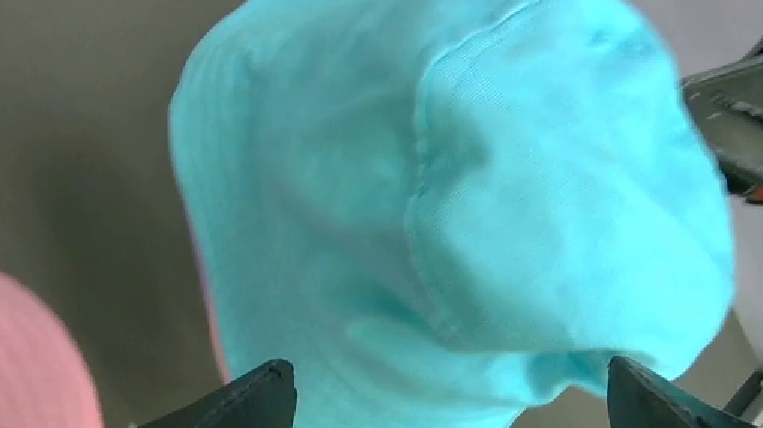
Suppose the pink hat @ (27, 409) gets nudged to the right in the picture; would it end up more centred? yes
Which way should I push the teal hat @ (452, 183) to get it farther from the pink hat @ (27, 409): left or right, from the camera's view? right
